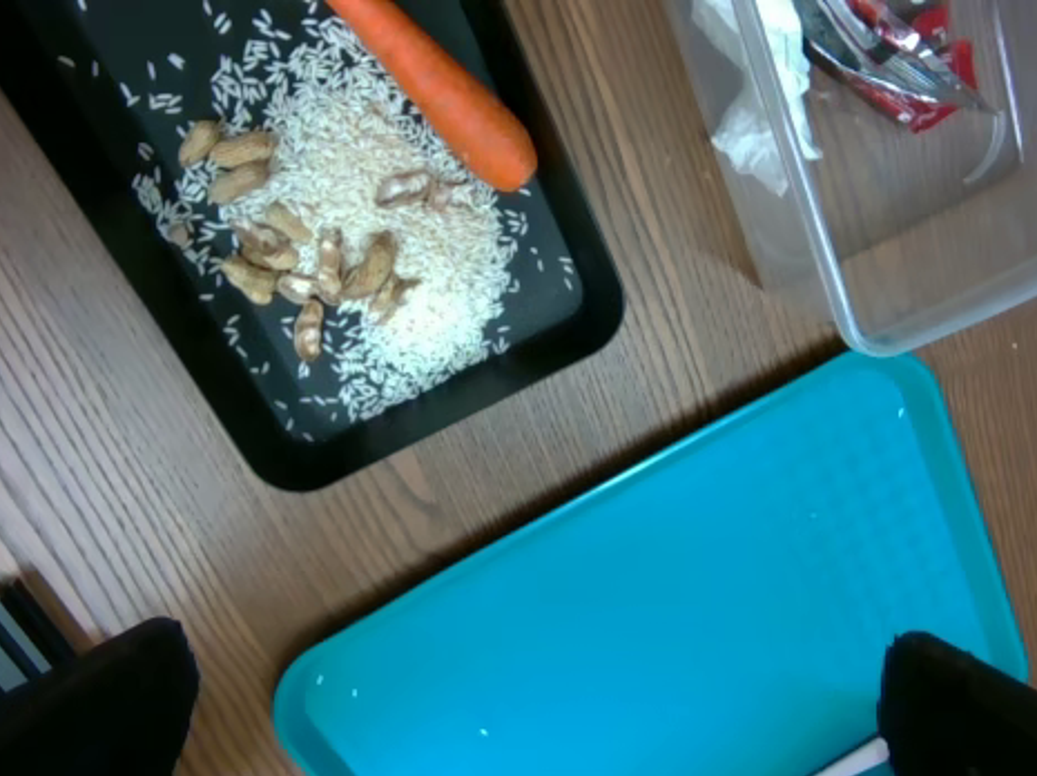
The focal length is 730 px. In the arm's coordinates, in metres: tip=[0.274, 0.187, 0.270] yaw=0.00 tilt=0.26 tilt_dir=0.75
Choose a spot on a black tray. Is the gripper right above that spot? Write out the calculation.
Black tray: at (302, 444)
Spot straight below the gripper: (432, 321)
Gap right in the picture ~ -0.066 m
Gap up in the picture ~ -0.060 m
Picture right, in the arm's axes = (cos(yaw), sin(yaw)) = (cos(0.00), sin(0.00)) = (1.000, 0.000)
Picture up, in the arm's axes = (-sin(yaw), cos(yaw)) = (0.000, 1.000)
Move = gap right * picture right + gap up * picture up = -0.066 * (1.000, 0.000) + (-0.060) * (0.000, 1.000) = (-0.066, -0.060) m
Goal = tip + move = (0.274, 0.187) + (-0.066, -0.060) = (0.208, 0.127) m
Length of the move = sqrt((-0.066)**2 + (-0.060)**2) = 0.089 m
Lined up (within 0.02 m)? 0.089 >= 0.02, so no
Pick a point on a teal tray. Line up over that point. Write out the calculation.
Teal tray: at (634, 658)
Spot straight below the gripper: (432, 321)
Gap right in the picture ~ 0.113 m
Gap up in the picture ~ -0.205 m
Picture right, in the arm's axes = (cos(yaw), sin(yaw)) = (cos(0.00), sin(0.00)) = (1.000, 0.000)
Picture up, in the arm's axes = (-sin(yaw), cos(yaw)) = (0.000, 1.000)
Move = gap right * picture right + gap up * picture up = 0.113 * (1.000, 0.000) + (-0.205) * (0.000, 1.000) = (0.113, -0.205) m
Goal = tip + move = (0.274, 0.187) + (0.113, -0.205) = (0.387, -0.018) m
Length of the move = sqrt(0.113**2 + (-0.205)**2) = 0.234 m
Lined up before moving (within 0.02 m)? 0.234 >= 0.02, so no
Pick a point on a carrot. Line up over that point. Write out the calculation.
Carrot: at (476, 123)
Spot straight below the gripper: (432, 321)
Gap right in the picture ~ 0.020 m
Gap up in the picture ~ 0.089 m
Picture right, in the arm's axes = (cos(yaw), sin(yaw)) = (cos(0.00), sin(0.00)) = (1.000, 0.000)
Picture up, in the arm's axes = (-sin(yaw), cos(yaw)) = (0.000, 1.000)
Move = gap right * picture right + gap up * picture up = 0.020 * (1.000, 0.000) + 0.089 * (0.000, 1.000) = (0.020, 0.089) m
Goal = tip + move = (0.274, 0.187) + (0.020, 0.089) = (0.294, 0.276) m
Length of the move = sqrt(0.020**2 + 0.089**2) = 0.091 m
Lined up before moving (within 0.02 m)? 0.091 >= 0.02, so no
